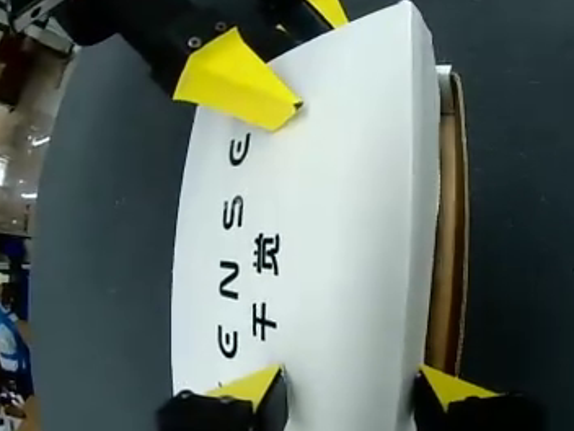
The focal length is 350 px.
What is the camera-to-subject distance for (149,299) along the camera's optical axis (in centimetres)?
24.4

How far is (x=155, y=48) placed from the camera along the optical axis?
0.093 metres

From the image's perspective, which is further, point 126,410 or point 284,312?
point 126,410

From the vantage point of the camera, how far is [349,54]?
0.111m

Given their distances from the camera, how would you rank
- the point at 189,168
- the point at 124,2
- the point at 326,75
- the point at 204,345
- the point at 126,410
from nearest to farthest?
the point at 124,2, the point at 326,75, the point at 204,345, the point at 189,168, the point at 126,410

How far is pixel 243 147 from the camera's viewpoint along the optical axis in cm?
14.7

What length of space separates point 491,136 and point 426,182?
0.082m

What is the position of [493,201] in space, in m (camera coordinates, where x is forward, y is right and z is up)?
(0.141, 0.096, 0.008)

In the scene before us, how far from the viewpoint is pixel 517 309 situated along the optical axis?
0.127 meters

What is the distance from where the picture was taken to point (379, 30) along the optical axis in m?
0.103

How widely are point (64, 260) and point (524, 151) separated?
0.429 meters

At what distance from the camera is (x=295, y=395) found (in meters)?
0.108

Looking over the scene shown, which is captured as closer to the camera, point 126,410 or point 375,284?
point 375,284

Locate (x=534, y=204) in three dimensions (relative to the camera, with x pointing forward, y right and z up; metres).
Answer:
(0.130, 0.114, 0.007)

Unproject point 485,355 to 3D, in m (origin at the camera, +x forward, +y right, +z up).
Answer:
(0.131, 0.090, -0.065)

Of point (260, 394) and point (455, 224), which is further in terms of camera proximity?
point (455, 224)

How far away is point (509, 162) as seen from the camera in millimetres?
139

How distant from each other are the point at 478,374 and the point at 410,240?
0.319 ft

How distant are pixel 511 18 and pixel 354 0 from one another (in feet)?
0.334

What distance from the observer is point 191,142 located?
7.39 inches

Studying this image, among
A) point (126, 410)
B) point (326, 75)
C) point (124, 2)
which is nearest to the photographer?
point (124, 2)

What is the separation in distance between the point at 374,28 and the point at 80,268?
1.111 feet
